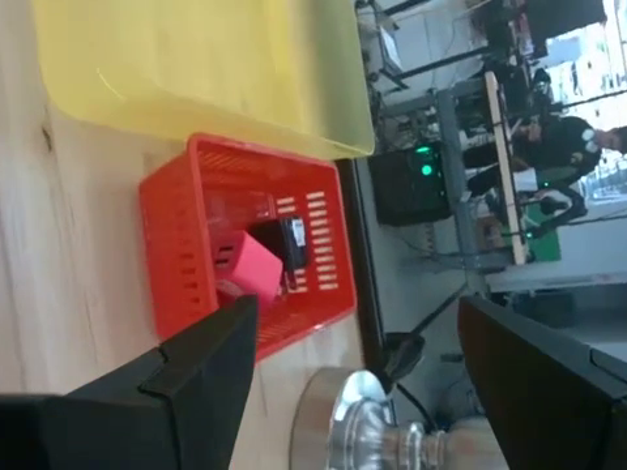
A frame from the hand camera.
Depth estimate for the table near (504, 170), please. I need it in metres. 2.559 metres
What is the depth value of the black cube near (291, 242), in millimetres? 300 millimetres
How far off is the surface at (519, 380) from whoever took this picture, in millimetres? 79 millimetres
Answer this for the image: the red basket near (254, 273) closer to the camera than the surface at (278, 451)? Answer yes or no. yes
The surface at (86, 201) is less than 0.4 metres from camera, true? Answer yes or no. yes
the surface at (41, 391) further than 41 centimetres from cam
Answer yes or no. no
